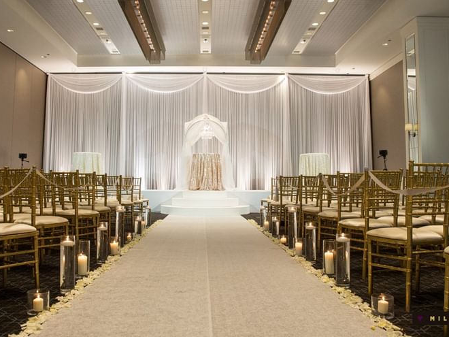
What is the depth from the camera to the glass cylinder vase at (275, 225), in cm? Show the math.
Opposite edges: (275, 216), (275, 236)
True size parallel to the image plane ≈ 30.8 cm
Apparent size = 236 - 216 = 20 px
Focal length ≈ 400 px
Distance = focal length × true size / apparent size = 400 × 30.8 / 20 = 616.0 cm
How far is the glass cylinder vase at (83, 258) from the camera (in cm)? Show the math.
Opposite edges: (83, 239), (83, 276)
True size parallel to the image plane ≈ 32.2 cm
Apparent size = 276 - 239 = 37 px
Distance = focal length × true size / apparent size = 400 × 32.2 / 37 = 348.1 cm
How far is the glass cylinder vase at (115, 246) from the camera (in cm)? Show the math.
Opposite edges: (114, 236), (116, 255)
True size parallel to the image plane ≈ 21.0 cm
Apparent size = √((116 - 114)² + (255 - 236)²) = 19 px
Distance = focal length × true size / apparent size = 400 × 21.0 / 19 = 442.1 cm
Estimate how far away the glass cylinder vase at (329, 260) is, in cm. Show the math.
Opposite edges: (328, 239), (328, 276)
True size parallel to the image plane ≈ 32.9 cm
Apparent size = 276 - 239 = 37 px
Distance = focal length × true size / apparent size = 400 × 32.9 / 37 = 355.7 cm
